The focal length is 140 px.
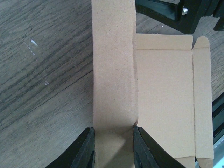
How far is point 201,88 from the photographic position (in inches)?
9.61

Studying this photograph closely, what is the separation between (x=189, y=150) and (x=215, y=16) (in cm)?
22.1

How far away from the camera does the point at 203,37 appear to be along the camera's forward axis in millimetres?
250

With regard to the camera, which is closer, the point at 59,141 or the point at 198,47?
the point at 59,141

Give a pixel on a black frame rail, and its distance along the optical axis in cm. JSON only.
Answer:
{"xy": [164, 14], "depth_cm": 11.6}

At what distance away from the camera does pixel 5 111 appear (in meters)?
0.195

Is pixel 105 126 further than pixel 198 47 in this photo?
No

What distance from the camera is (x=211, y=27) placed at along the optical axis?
0.258 metres

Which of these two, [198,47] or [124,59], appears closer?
[124,59]

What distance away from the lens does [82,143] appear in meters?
0.068

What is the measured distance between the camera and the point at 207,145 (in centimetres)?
24.2

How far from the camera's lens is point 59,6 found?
0.209m

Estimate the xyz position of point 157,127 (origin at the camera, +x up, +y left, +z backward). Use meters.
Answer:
(-0.072, -0.075, -0.230)

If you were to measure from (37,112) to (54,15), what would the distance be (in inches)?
5.86

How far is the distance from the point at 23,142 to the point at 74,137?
73mm

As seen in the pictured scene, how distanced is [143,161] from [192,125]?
0.712 ft

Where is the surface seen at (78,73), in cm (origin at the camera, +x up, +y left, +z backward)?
(1.9, 5.5, -21.4)

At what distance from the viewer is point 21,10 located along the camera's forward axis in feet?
0.655
